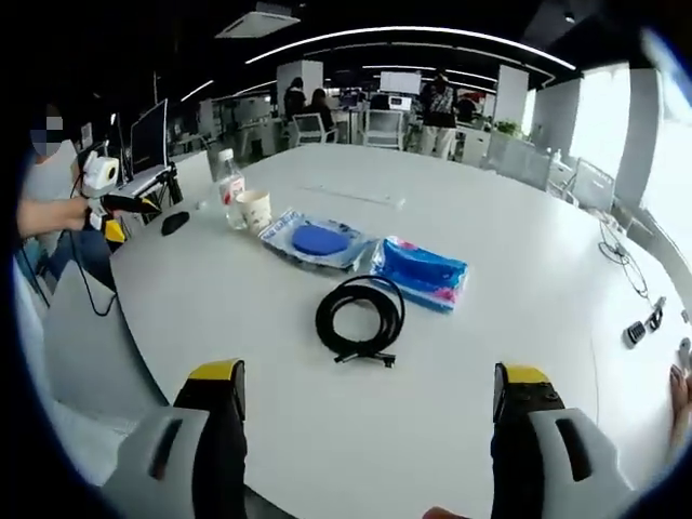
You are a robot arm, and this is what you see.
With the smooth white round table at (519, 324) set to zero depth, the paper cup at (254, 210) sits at 0.1 m.
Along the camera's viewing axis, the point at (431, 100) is 2.0 m out.
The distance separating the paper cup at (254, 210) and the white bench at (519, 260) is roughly 0.5 m.
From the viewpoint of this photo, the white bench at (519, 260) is 0.4 m away.
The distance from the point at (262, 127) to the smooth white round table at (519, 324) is 5.0 m.
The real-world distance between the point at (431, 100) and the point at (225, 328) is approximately 2.8 m.
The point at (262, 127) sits 3.7 m from the camera.
